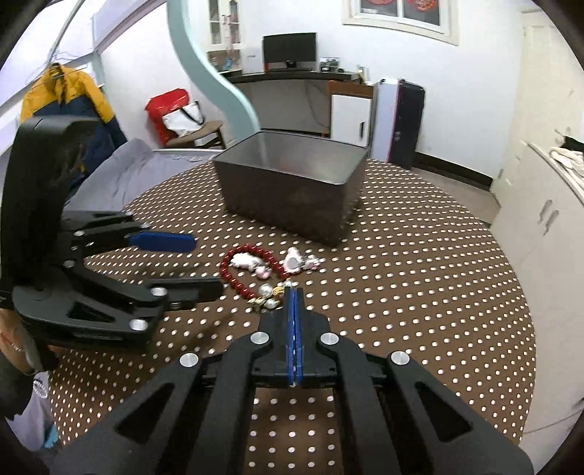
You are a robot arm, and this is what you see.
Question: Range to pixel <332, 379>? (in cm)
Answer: 6.5 centimetres

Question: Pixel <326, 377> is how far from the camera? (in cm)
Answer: 6.5 centimetres

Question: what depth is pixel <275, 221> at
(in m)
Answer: 0.232 metres

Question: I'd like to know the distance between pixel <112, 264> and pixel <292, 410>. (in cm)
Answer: 24.5 centimetres

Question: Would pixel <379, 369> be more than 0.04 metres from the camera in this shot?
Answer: Yes

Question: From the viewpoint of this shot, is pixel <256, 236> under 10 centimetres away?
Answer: No

